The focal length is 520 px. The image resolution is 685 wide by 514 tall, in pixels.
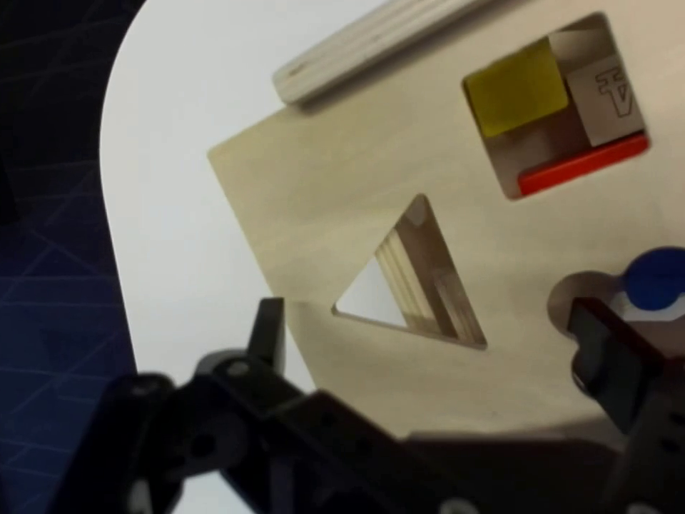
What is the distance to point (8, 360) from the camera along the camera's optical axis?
1.680 m

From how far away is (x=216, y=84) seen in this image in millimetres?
297

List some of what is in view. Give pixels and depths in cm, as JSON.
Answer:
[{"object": "lid", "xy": [486, 243], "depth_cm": 15.7}]

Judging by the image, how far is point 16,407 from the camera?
68.43 inches

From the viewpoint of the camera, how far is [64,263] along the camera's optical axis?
1.454 m

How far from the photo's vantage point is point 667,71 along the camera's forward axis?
131 millimetres

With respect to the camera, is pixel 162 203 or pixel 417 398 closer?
pixel 417 398

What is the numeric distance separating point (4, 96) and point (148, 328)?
4.374 ft

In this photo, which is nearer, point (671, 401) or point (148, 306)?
point (671, 401)

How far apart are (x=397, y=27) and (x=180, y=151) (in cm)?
22.1

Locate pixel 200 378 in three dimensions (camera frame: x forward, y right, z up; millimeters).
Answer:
(117, -32, -27)

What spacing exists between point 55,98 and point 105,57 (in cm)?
19.8

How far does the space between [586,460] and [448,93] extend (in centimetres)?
9.6

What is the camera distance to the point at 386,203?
162 millimetres

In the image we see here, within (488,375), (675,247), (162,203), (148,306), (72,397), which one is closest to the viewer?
(675,247)

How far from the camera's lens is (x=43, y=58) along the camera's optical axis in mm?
1281

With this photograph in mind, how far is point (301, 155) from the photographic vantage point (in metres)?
0.164

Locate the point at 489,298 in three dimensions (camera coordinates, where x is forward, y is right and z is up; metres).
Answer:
(0.162, 0.045, -0.013)
